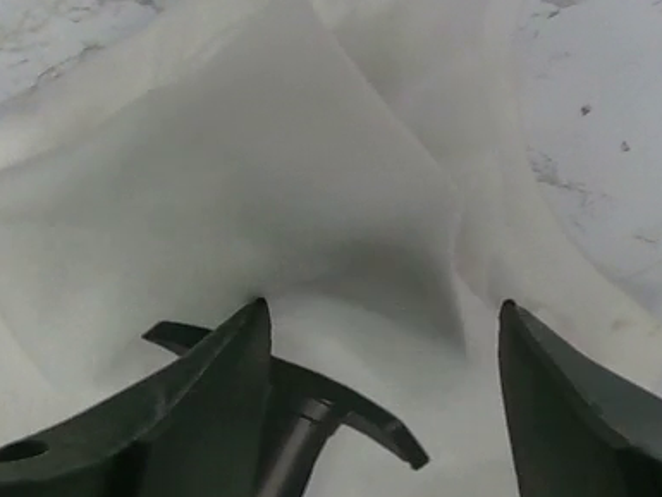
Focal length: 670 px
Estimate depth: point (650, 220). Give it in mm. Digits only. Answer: 252
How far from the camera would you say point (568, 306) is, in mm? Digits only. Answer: 253
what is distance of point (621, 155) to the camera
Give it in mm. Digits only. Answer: 241
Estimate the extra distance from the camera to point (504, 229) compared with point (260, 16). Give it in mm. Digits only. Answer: 50
